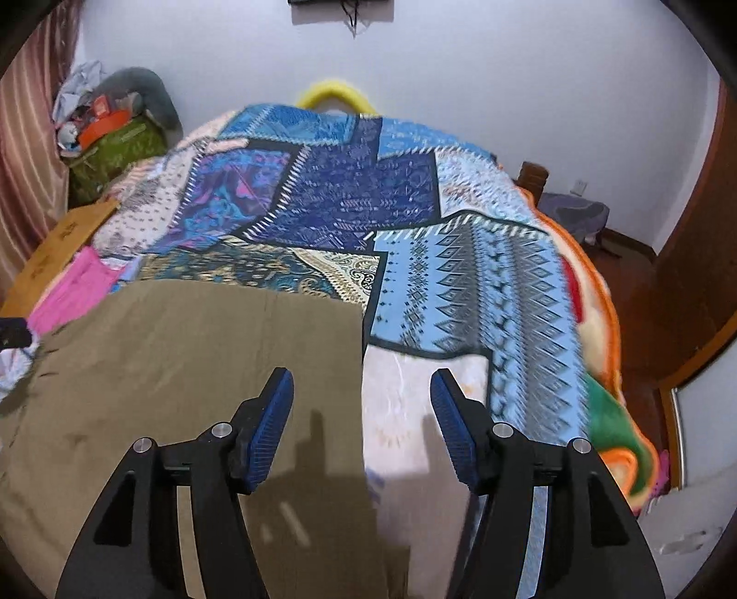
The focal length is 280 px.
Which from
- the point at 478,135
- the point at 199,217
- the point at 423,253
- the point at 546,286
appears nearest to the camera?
the point at 546,286

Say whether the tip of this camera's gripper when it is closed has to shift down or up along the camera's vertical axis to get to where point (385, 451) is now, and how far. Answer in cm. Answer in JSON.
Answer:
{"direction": "down", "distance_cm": 5.4}

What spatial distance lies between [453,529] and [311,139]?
0.533 metres

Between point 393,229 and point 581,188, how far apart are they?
147.8cm

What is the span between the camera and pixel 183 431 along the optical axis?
126mm

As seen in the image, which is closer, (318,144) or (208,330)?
(208,330)

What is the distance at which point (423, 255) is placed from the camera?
0.254 metres

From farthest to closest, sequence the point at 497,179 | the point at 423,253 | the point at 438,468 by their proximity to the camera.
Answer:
the point at 497,179 > the point at 423,253 > the point at 438,468

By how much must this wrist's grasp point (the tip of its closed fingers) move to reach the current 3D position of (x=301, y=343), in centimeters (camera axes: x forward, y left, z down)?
(5.8, 4.0, -1.1)

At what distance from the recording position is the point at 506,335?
187 millimetres

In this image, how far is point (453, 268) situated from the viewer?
22.9 cm

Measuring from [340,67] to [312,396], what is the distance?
1259 millimetres

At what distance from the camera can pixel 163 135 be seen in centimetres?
109.5

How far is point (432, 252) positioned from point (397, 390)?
5.17 inches

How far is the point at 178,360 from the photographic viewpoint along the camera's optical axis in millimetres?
154

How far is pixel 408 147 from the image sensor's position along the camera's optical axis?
0.356 meters

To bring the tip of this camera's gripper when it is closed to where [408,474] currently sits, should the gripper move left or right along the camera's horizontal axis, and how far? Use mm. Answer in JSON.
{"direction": "right", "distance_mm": 28}

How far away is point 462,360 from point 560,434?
92mm

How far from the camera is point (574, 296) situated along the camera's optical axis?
0.650 feet

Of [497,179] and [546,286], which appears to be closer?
[546,286]

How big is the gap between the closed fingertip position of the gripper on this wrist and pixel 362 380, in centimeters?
5.6

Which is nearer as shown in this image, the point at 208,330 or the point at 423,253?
the point at 208,330

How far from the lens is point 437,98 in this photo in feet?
3.058

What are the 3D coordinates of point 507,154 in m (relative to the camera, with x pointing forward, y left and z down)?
(1.062, -0.686, -0.705)

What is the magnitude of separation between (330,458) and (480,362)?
113 mm

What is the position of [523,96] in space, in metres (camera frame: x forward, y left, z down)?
(0.814, -0.696, -0.892)

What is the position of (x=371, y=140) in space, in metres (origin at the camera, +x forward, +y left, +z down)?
(0.401, -0.017, -0.263)
